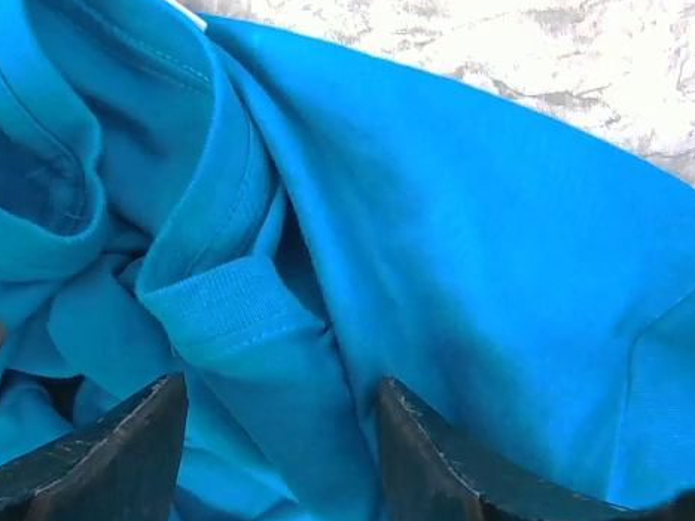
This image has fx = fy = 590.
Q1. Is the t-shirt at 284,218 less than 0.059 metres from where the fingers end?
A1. yes

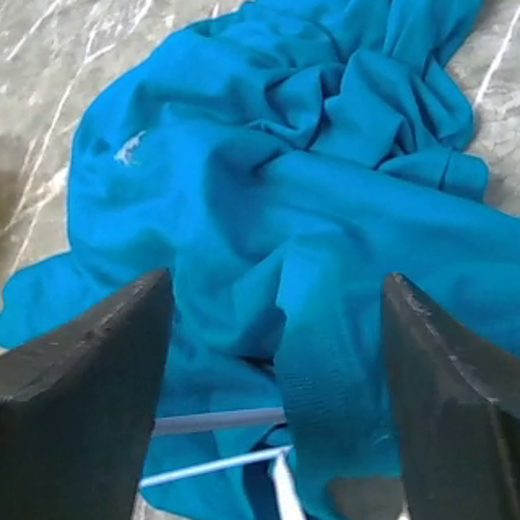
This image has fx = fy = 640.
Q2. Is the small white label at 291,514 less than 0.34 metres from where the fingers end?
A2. yes

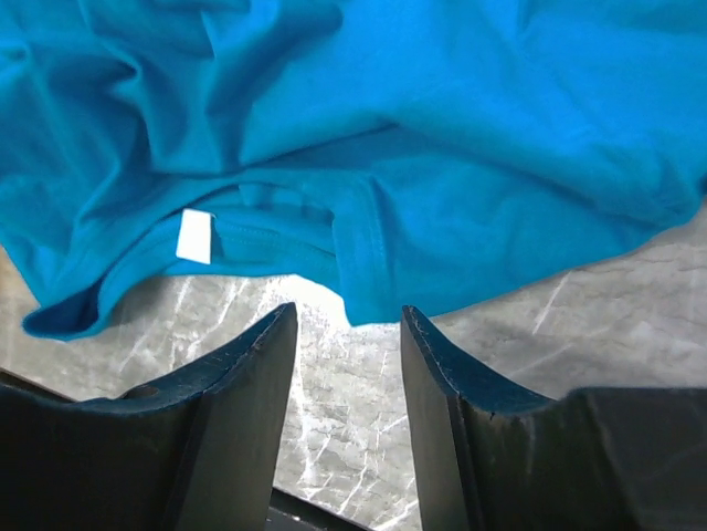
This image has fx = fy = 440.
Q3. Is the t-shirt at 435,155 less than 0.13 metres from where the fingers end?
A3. yes

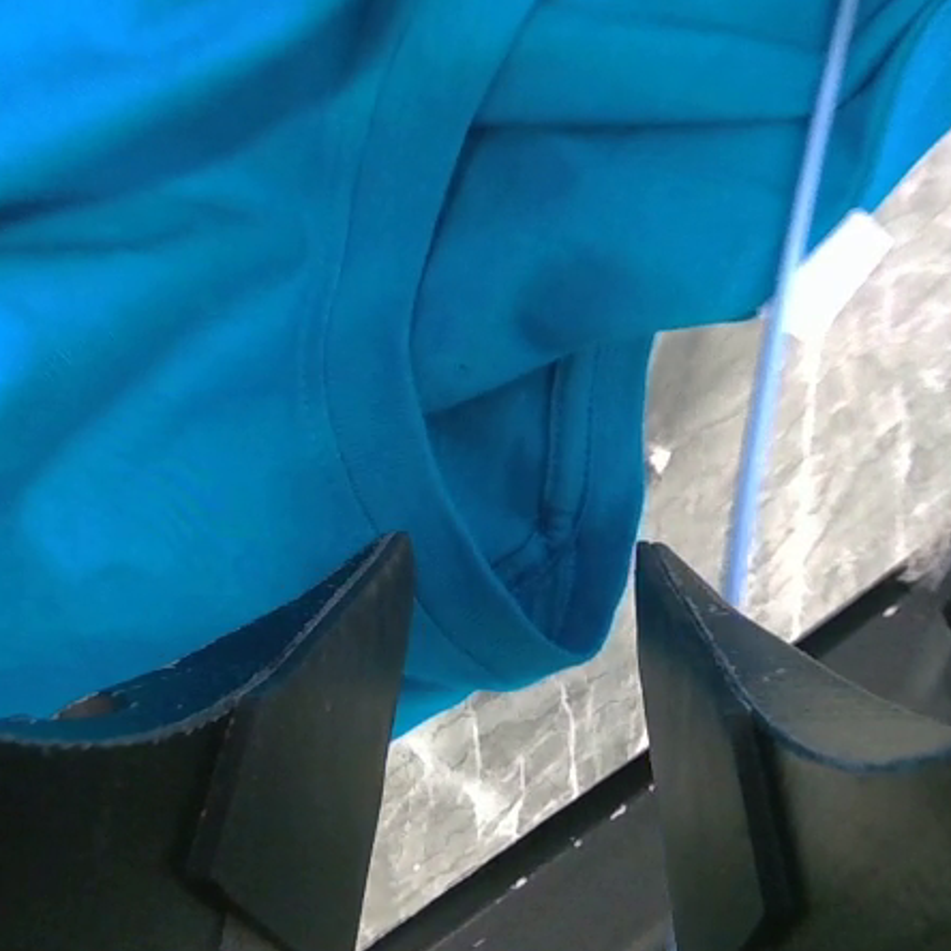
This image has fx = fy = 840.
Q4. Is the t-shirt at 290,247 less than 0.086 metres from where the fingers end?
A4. yes

